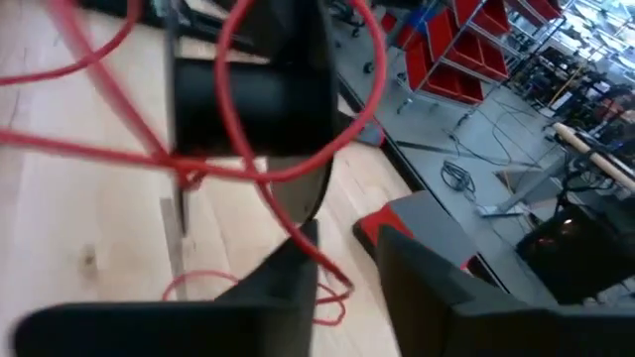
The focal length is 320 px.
Which is farther away in this picture, the surface at 577,99 or the surface at 518,290? Use a full sentence. Answer: For the surface at 577,99 versus the surface at 518,290, the deeper object is the surface at 577,99.
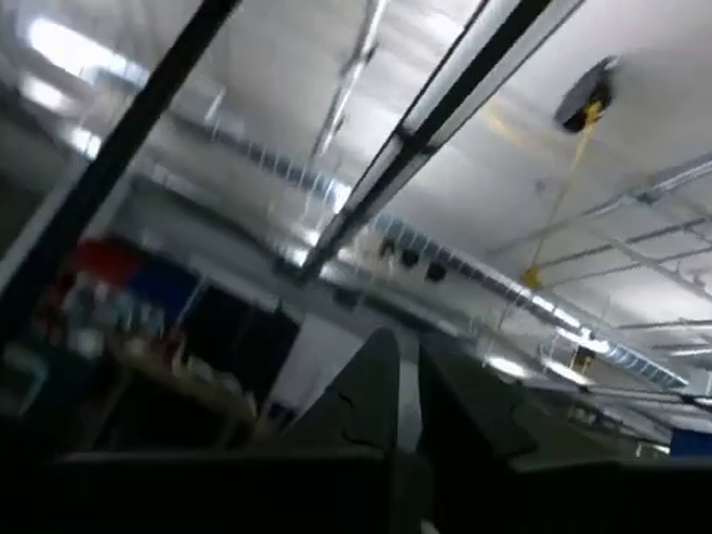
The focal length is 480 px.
Which is farther away in this picture, the surface at 644,89 or the surface at 699,266? Use a full sentence. Answer: For the surface at 644,89 versus the surface at 699,266, the deeper object is the surface at 699,266.
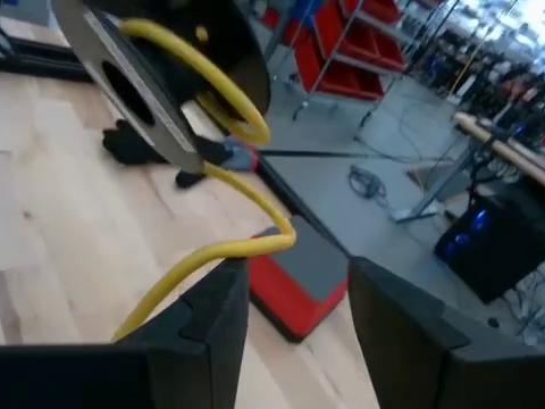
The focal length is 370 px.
Which is farther away in this picture, the surface at 221,339 or the surface at 412,190? Use a full sentence. Answer: For the surface at 221,339 versus the surface at 412,190, the deeper object is the surface at 412,190.
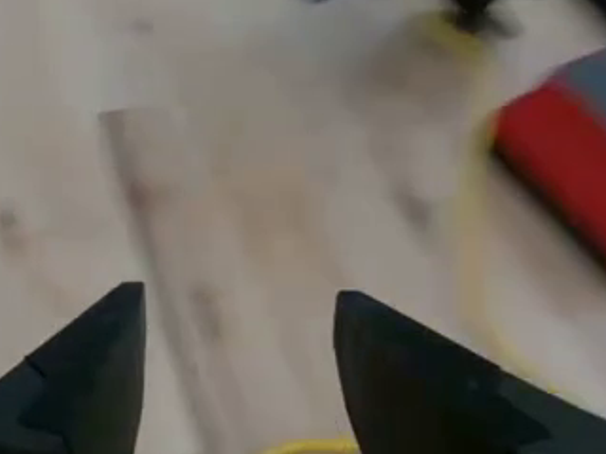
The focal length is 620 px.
Which is farther away in this picture, the surface at 29,366 or the surface at 281,449? Use a full sentence. Answer: For the surface at 29,366 versus the surface at 281,449, the deeper object is the surface at 281,449.
